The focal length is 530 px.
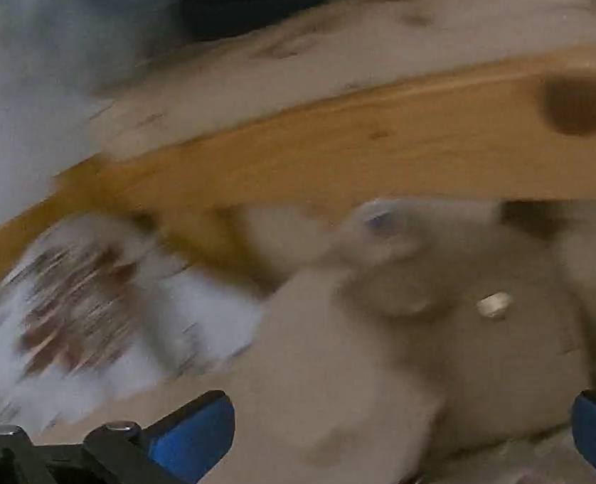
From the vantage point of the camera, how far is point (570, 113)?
0.162m

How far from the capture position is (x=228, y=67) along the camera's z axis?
34.8 centimetres

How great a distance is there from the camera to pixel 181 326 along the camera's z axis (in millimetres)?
415

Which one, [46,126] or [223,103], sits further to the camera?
[46,126]

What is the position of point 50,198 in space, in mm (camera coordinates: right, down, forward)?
(-337, -60, 663)

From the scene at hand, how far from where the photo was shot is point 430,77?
0.214 m

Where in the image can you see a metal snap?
(493, 305)

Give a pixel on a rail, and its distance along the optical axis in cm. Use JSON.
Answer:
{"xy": [540, 126], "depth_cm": 17.4}

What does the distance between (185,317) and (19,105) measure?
0.480 meters

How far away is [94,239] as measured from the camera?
20.86 inches

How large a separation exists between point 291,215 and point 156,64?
0.143m

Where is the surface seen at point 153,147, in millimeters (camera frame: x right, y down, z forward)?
(-141, -90, 496)

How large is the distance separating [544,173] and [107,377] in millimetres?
353

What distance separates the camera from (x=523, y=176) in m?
0.189

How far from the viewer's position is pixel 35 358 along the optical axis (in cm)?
43.1

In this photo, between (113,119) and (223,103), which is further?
(113,119)

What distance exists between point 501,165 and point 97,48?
0.287 metres

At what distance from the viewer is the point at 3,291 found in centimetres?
54.2
